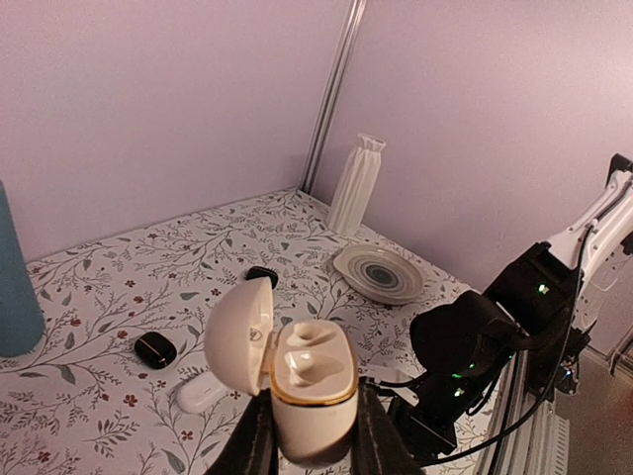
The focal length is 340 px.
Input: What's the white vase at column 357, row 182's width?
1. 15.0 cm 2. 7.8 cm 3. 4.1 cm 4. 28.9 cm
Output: 2.
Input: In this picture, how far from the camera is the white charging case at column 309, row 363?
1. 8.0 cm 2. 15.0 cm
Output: 1.
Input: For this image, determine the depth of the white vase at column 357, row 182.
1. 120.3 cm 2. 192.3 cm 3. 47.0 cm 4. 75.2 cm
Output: 4.
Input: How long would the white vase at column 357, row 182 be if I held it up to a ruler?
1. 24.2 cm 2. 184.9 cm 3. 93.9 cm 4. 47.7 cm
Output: 1.
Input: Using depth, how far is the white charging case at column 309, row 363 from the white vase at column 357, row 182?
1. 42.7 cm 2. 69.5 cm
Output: 2.
